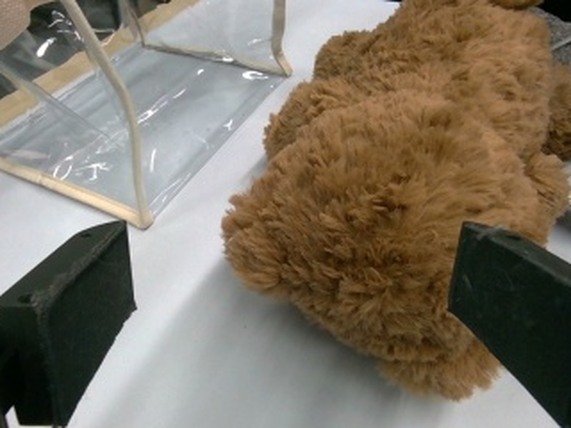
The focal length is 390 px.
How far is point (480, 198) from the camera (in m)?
0.142
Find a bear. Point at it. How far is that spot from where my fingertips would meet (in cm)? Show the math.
Where the fingertips would meet: at (290, 239), depth ≈ 11.4 cm
Bear: at (404, 179), depth ≈ 14.9 cm
Ahead = object depth − fingertip depth = 14.9 − 11.4 = 3.5 cm
Right of the fingertips ≈ 4.7 cm
Down from the fingertips ≈ -2.1 cm
Total distance = √(ahead² + right² + down²) = √(3.5² + 4.7² + (-2.1)²) = 6.2 cm
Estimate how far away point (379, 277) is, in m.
0.146
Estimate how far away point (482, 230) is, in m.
0.087
